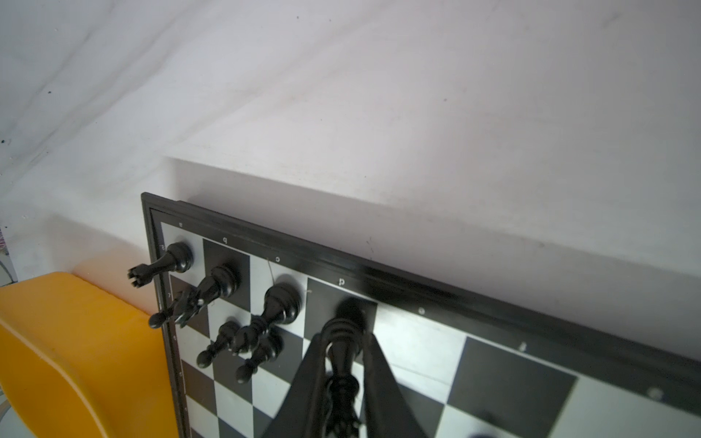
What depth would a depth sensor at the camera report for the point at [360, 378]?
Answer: 12.0 centimetres
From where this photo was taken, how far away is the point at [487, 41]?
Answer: 8.8 centimetres
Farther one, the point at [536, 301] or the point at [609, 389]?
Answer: the point at [536, 301]
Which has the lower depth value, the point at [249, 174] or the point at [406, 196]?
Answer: the point at [406, 196]
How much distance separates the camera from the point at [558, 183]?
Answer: 8.9 centimetres
